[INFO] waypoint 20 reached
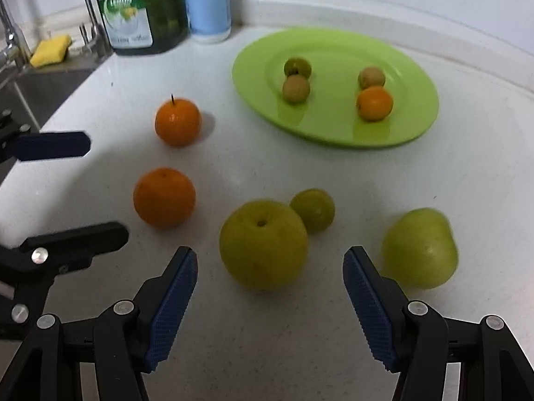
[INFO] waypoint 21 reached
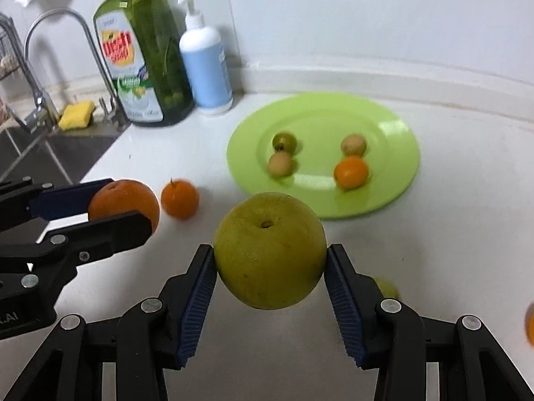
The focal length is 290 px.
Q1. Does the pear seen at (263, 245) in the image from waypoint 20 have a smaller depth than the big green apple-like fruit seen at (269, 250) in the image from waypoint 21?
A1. No.

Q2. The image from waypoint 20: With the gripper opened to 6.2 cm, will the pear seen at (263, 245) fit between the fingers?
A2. Yes.

